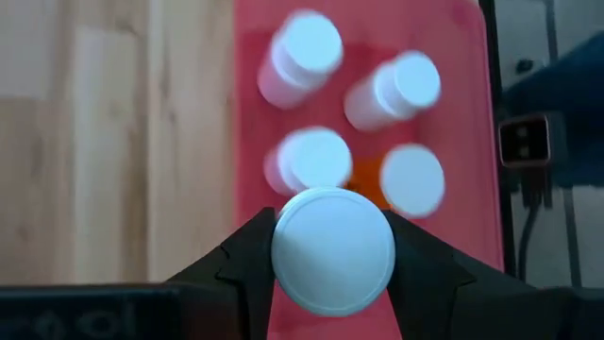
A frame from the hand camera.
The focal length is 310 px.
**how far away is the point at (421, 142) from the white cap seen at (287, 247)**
23.1 cm

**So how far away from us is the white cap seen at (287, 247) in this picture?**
8.5 cm

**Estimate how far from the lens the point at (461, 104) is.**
25.0 cm

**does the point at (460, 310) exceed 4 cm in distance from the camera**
yes

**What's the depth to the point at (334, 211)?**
8.7 cm

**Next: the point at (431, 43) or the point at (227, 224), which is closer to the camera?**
the point at (227, 224)

